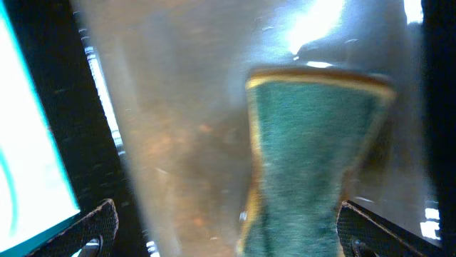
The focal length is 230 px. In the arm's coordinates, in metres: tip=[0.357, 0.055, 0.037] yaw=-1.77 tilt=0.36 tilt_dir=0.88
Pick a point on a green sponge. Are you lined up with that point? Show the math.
Green sponge: at (292, 138)
Where the gripper would land: (249, 169)
Offset right in the image ~ 0.024 m
Offset up in the image ~ 0.027 m
Image right, in the arm's axes = (cos(yaw), sin(yaw)) = (cos(-1.77), sin(-1.77)) = (-0.198, -0.980)
Image up, in the arm's axes = (-sin(yaw), cos(yaw)) = (0.980, -0.198)
Move = offset right * image right + offset up * image up = 0.024 * (-0.198, -0.980) + 0.027 * (0.980, -0.198) = (0.022, -0.029) m
Goal = tip + move = (0.357, 0.055) + (0.022, -0.029) = (0.379, 0.026) m
Length of the move = sqrt(0.022**2 + (-0.029)**2) = 0.036 m
Lined up (within 0.02 m)? 0.036 >= 0.02, so no
